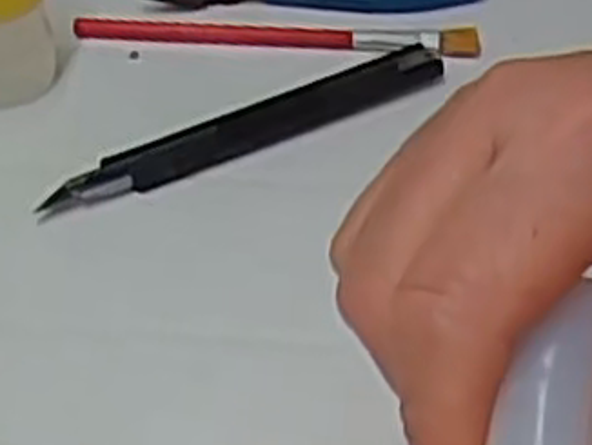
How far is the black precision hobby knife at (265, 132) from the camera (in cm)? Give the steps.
Edge pixels: (36, 209), (442, 57)
Real span across the view: about 14.1 cm
Span in the image = sqrt((442 - 36)^2 + (209 - 57)^2) = 434 px
Focal length: about 1260 px
Distance from the camera = focal length * real span / span in the image = 1260 * 14.1 / 434 = 40.9 cm
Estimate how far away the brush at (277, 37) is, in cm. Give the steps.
Edge pixels: (72, 32), (480, 45)
Real span across the view: about 14.6 cm
Span in the image = sqrt((480 - 72)^2 + (45 - 32)^2) = 408 px
Distance from the camera = focal length * real span / span in the image = 1260 * 14.6 / 408 = 45.1 cm
